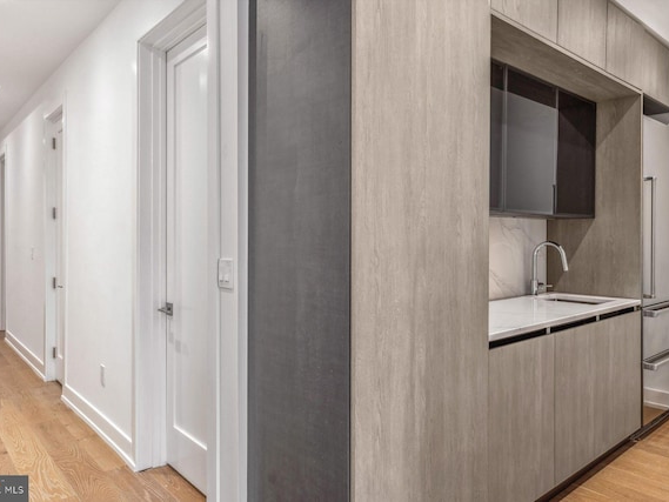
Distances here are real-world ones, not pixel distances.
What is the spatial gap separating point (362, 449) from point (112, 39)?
2654 mm

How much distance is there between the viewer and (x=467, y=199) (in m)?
1.73

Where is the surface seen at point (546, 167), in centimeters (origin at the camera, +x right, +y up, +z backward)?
(118, 47, -273)

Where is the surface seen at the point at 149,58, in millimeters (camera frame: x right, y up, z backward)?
(-955, 997, -2478)

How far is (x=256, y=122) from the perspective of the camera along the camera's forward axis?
1.66 m

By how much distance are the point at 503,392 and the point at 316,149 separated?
1209 millimetres

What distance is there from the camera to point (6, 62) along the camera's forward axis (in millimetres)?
3701

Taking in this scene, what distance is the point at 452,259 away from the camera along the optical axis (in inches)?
65.1

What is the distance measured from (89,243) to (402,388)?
2.52m

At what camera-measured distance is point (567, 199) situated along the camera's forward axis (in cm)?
300

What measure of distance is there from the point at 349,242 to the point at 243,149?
1.95ft

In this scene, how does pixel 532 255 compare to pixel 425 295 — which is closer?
pixel 425 295

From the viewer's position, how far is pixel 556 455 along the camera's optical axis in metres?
2.22

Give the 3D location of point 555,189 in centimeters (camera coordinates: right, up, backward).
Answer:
(128, 36, -284)

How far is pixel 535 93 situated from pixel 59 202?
368 cm

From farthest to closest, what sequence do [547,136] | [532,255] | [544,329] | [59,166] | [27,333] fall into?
[27,333]
[59,166]
[532,255]
[547,136]
[544,329]

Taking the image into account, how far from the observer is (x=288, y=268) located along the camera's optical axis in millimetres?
1519

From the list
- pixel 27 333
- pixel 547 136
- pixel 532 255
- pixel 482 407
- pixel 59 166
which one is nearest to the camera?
pixel 482 407

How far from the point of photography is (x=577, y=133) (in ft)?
9.96

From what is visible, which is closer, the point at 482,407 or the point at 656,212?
the point at 482,407

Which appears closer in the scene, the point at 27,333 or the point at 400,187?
the point at 400,187

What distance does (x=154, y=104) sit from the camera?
2.50 metres

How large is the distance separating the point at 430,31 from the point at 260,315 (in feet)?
3.58
